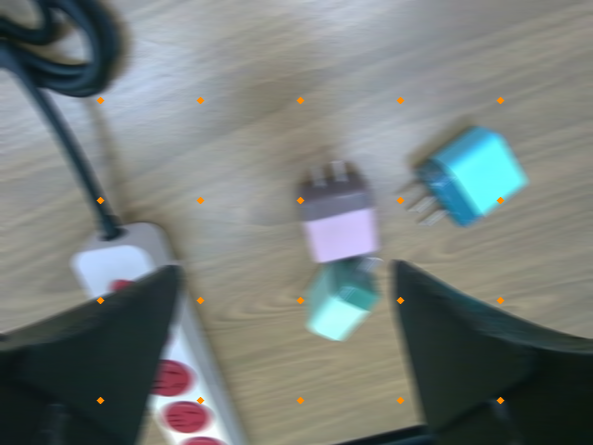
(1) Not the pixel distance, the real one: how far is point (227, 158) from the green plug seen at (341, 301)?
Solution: Straight line: 11.0 centimetres.
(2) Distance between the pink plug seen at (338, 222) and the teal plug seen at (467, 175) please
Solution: Best guess: 7.7 centimetres.
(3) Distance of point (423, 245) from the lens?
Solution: I'd estimate 25.6 centimetres.
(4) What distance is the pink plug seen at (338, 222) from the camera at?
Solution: 21.2 centimetres from the camera.
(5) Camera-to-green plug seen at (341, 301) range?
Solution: The depth is 22.2 centimetres.
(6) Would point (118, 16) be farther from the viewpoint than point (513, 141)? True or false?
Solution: false
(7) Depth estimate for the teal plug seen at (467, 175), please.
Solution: About 20.5 centimetres.
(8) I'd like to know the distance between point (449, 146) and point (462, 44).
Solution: Estimated: 5.6 centimetres.
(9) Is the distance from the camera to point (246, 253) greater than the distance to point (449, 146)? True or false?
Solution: true
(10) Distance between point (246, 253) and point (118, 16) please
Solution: approx 15.3 centimetres
